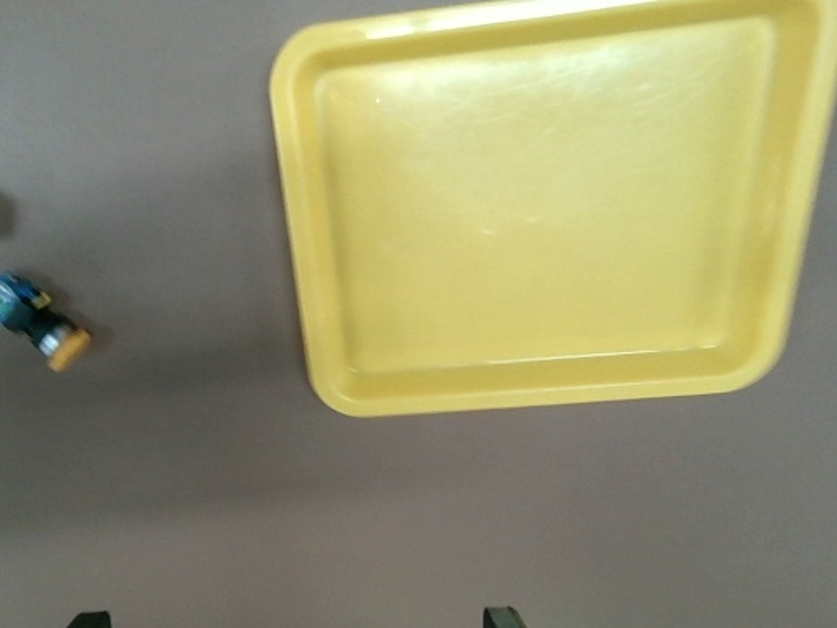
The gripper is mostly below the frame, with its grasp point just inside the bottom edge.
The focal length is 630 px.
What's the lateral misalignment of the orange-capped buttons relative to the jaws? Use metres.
0.22m to the left
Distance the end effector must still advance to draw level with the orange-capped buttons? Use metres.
~0.32m
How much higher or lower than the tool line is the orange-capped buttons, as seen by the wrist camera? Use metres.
0.08m up
